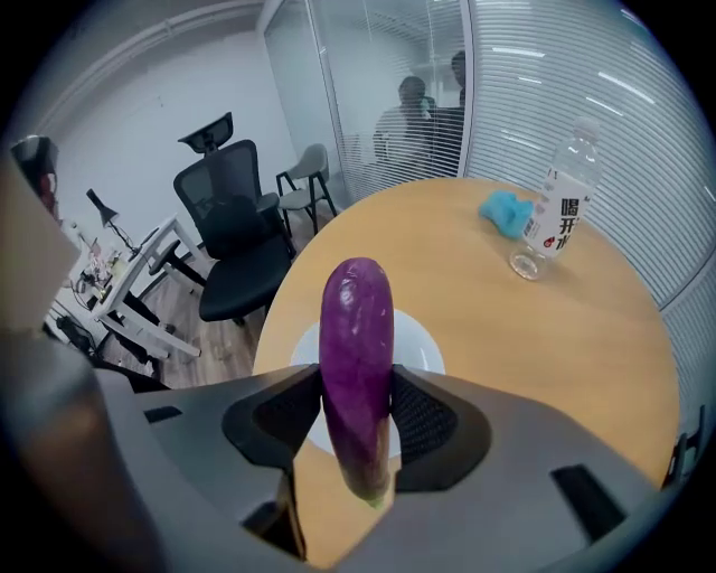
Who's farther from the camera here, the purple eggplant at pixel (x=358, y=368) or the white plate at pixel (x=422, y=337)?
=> the white plate
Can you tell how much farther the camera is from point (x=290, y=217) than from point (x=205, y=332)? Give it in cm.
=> ~99.1 cm
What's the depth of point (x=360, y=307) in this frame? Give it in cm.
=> ~8.6 cm
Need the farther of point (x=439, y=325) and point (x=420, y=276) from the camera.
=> point (x=420, y=276)
